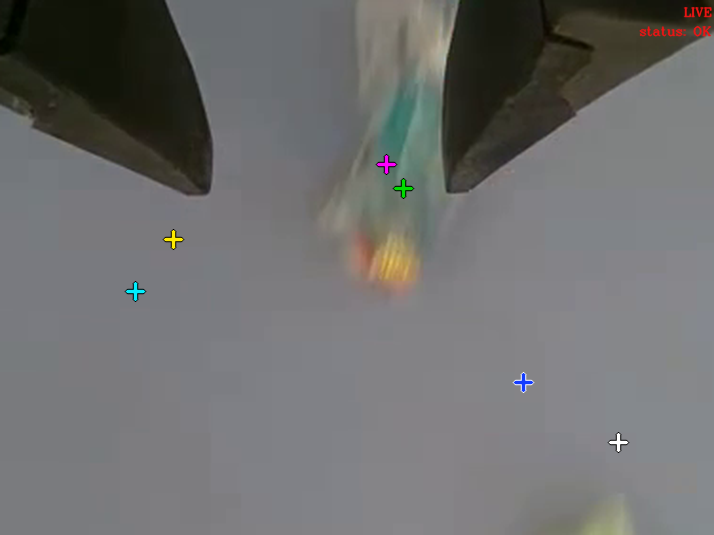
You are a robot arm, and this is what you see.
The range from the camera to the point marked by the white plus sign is 17 centimeters.
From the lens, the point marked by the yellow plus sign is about 16 centimeters away.
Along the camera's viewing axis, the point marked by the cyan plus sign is 16 centimeters out.
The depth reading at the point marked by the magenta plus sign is 14 centimeters.
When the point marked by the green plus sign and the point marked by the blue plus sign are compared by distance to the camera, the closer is the point marked by the green plus sign.
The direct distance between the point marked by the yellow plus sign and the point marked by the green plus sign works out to 6 centimeters.
